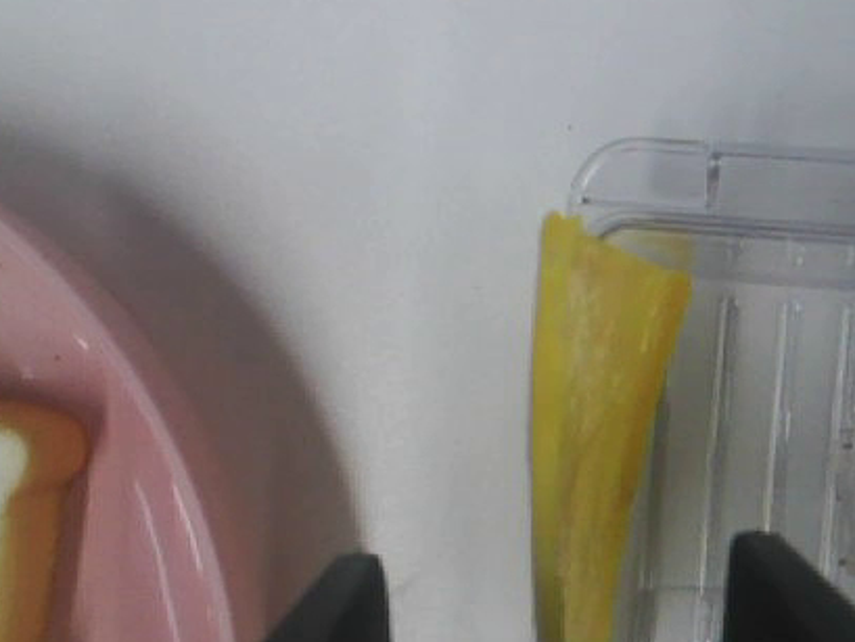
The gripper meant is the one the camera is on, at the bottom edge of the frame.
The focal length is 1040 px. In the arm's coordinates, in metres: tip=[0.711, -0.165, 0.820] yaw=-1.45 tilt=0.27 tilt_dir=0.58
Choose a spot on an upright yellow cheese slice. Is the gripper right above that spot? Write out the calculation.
Upright yellow cheese slice: at (601, 408)
Going straight down, the gripper lands at: (547, 585)
Offset right in the picture ≈ 0.005 m
Offset up in the picture ≈ 0.019 m
Picture right, in the arm's axes = (cos(yaw), sin(yaw)) = (cos(-1.45), sin(-1.45)) = (0.121, -0.993)
Picture up, in the arm's axes = (-sin(yaw), cos(yaw)) = (0.993, 0.121)
Move = offset right × picture right + offset up × picture up = 0.005 × (0.121, -0.993) + 0.019 × (0.993, 0.121) = (0.019, -0.003) m
Goal = tip + move = (0.711, -0.165) + (0.019, -0.003) = (0.730, -0.168) m
Distance to move = √(0.019² + (-0.003)²) = 0.019 m
Lined up (within 0.02 m)? 0.019 < 0.02, so yes
